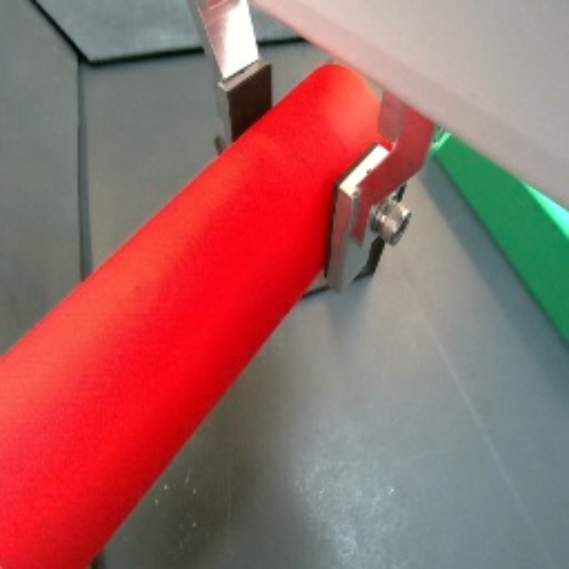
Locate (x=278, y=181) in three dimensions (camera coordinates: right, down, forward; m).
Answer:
(0.000, -0.028, 0.126)

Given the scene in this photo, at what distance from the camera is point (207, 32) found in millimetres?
138

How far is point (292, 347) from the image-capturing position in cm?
25.7

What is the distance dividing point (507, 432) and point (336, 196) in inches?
8.18

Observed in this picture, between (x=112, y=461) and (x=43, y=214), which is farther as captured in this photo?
(x=43, y=214)

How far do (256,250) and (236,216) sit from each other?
0.43 inches

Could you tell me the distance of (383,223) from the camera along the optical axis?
0.403ft

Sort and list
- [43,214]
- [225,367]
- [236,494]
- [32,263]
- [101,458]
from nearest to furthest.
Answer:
1. [101,458]
2. [225,367]
3. [236,494]
4. [32,263]
5. [43,214]

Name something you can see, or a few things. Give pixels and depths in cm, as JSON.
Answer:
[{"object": "counter", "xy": [378, 445], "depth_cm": 22.9}, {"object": "board", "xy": [512, 223], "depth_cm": 30.0}]

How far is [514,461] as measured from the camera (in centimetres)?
23.1

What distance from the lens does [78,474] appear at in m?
0.095

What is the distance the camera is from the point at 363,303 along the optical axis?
27.9 cm

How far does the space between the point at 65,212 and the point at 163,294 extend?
0.221 m

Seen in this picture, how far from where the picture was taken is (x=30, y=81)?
31.6 cm

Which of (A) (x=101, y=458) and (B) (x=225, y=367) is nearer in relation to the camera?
(A) (x=101, y=458)

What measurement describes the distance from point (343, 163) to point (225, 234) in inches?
2.10

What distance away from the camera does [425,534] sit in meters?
0.207

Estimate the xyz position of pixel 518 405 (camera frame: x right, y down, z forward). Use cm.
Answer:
(17.5, 6.6, 24.9)
